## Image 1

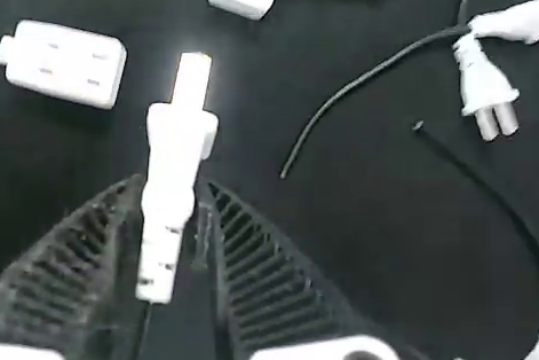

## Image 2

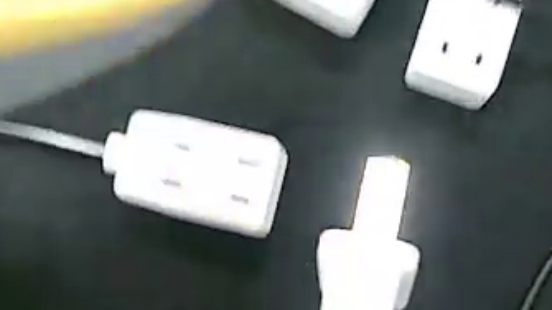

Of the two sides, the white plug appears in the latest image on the left.
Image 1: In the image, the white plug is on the left.
